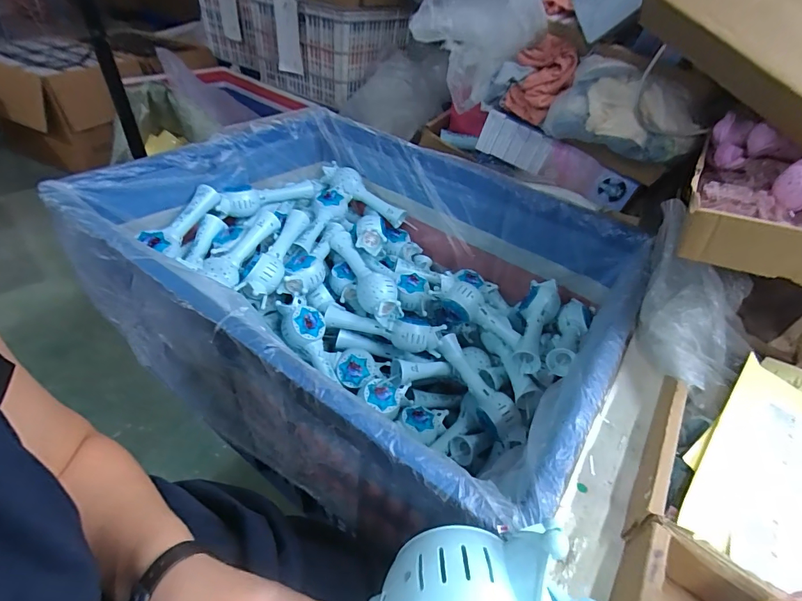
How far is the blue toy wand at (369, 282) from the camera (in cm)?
84.7
